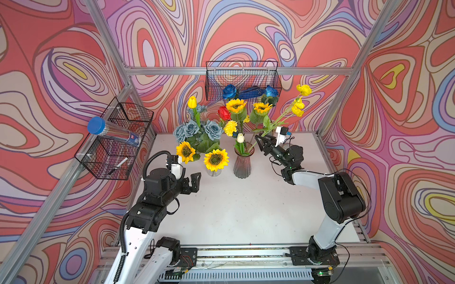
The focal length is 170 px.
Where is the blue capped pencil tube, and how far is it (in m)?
(100, 126), 0.624 m
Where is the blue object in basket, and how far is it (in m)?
(249, 93), 0.920 m
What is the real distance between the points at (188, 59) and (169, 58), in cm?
9.3
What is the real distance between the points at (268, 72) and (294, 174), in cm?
54.2
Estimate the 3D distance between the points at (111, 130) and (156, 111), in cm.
47.3
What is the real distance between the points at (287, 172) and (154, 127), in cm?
93.7
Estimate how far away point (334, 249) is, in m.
0.65
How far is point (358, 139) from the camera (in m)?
0.89
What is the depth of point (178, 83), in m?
0.99
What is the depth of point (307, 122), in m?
1.21
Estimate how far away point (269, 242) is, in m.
0.79
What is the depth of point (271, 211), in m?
0.88
